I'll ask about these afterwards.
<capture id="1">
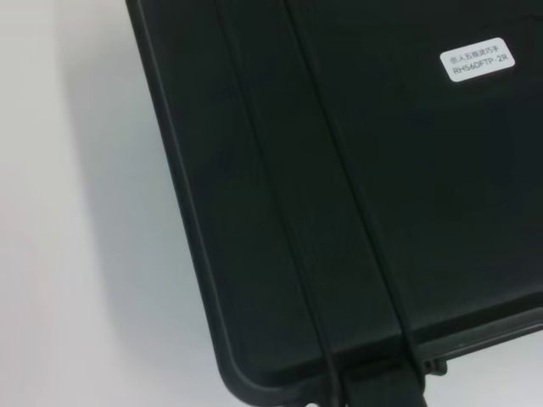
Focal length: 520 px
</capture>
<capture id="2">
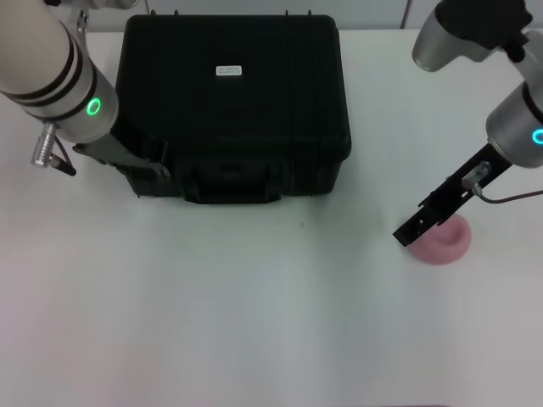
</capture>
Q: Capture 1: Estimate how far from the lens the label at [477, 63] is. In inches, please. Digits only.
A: 8.4
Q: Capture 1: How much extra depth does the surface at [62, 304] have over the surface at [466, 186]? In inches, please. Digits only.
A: 3.8
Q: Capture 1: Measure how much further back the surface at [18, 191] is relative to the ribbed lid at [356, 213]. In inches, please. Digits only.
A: 4.6
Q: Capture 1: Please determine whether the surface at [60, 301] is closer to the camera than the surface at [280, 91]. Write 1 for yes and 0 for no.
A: 0
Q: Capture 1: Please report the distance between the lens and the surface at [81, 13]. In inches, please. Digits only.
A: 14.4
